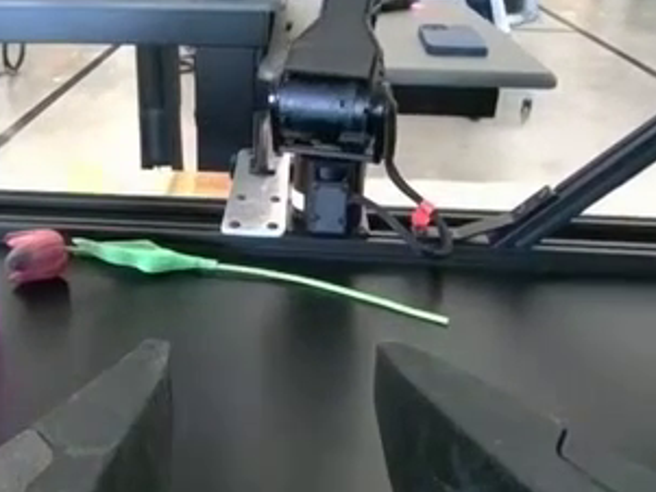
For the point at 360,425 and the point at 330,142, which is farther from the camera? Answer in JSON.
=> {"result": "point at 330,142"}
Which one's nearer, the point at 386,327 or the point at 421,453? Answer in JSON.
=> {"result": "point at 421,453"}
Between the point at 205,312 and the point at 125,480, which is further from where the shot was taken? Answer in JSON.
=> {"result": "point at 205,312"}
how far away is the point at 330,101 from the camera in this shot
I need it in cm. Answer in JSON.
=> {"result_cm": 49.9}
